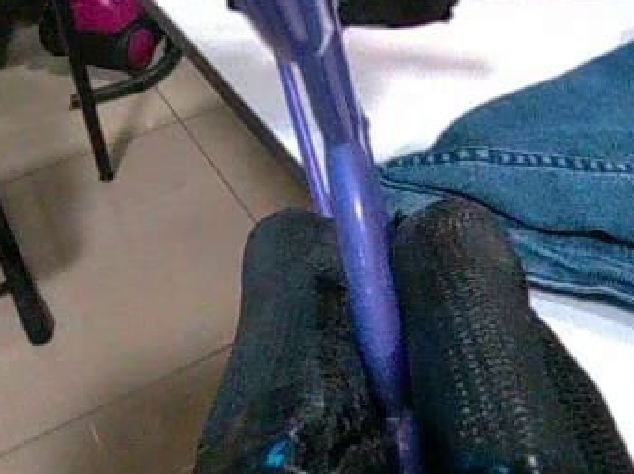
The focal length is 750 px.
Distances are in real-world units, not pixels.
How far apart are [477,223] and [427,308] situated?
0.050 ft

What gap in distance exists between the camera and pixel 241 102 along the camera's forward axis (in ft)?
1.113

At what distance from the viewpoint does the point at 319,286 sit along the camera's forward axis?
0.252 feet

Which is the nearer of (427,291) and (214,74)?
(427,291)

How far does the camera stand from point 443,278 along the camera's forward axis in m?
0.072

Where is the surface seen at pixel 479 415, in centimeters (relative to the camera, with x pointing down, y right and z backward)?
(1.4, 1.3, -6.1)

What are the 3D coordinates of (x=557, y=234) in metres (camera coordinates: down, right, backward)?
(-0.001, 0.093, -0.289)

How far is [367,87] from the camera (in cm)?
36.5

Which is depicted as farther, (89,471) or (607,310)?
(89,471)

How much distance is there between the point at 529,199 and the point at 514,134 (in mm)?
46

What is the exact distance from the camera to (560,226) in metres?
0.285

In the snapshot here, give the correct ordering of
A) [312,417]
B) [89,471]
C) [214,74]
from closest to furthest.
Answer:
[312,417], [214,74], [89,471]

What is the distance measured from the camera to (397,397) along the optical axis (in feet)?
0.224

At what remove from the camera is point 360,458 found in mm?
62

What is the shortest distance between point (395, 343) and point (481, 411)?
0.039 ft

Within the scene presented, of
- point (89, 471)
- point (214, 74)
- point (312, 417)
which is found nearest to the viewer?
point (312, 417)

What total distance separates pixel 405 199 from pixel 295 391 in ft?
0.774

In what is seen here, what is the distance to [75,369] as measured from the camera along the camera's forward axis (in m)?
1.037

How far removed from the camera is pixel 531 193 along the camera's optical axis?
11.60 inches

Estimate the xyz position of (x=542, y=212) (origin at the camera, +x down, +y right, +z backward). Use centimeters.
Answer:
(-1.0, 8.7, -28.8)

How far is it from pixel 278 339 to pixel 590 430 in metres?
0.028

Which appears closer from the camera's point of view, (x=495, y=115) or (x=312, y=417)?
(x=312, y=417)
